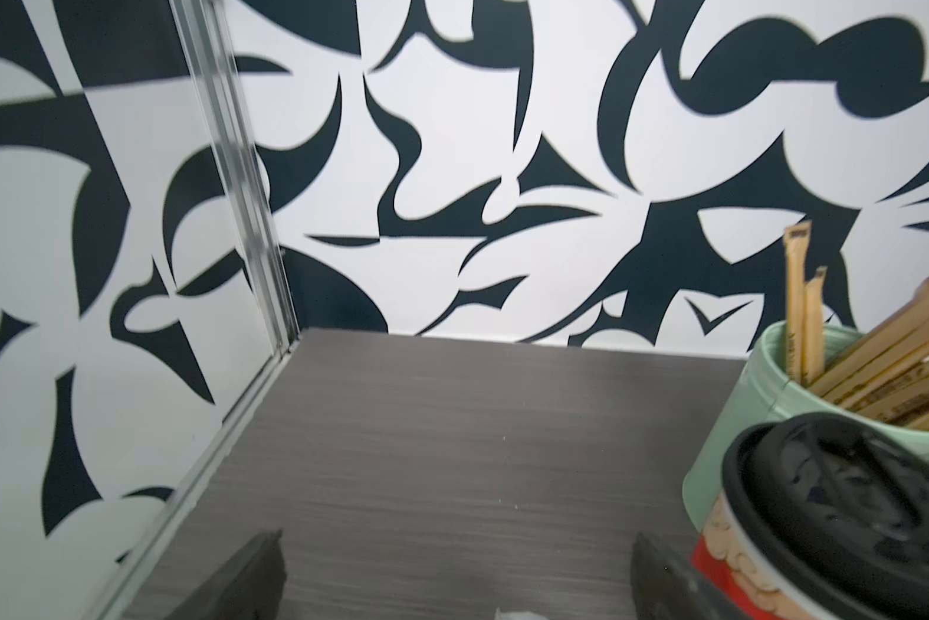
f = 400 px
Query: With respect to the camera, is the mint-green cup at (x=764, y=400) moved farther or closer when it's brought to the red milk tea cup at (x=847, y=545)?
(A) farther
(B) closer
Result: B
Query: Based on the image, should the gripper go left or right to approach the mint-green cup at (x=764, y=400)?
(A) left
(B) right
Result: B
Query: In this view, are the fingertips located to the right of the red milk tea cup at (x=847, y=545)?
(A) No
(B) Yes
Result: A
